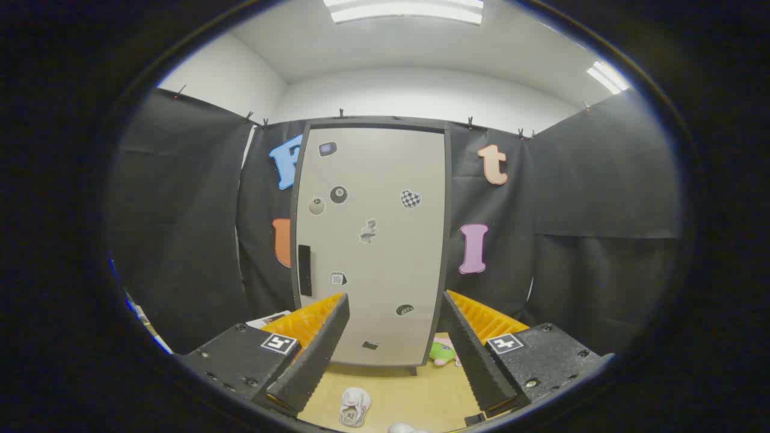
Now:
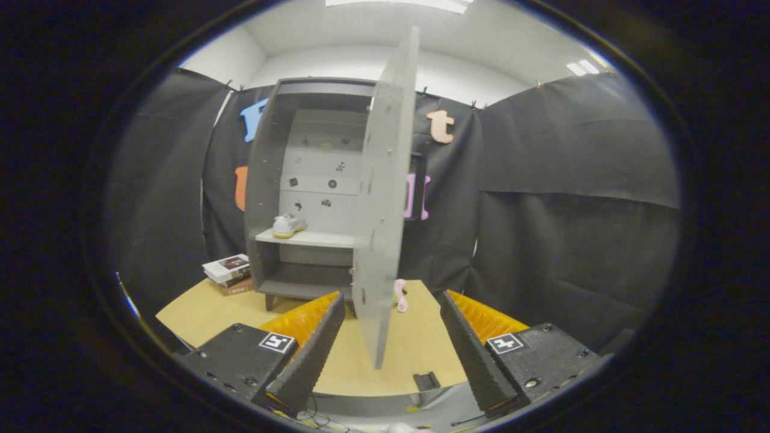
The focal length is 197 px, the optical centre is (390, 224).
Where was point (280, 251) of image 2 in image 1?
hidden
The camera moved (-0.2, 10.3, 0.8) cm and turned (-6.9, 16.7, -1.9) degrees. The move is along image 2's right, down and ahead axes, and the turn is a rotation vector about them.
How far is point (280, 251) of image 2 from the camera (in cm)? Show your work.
Same point in image 1: hidden, so can't triangulate
Depth ~ 34.9 cm
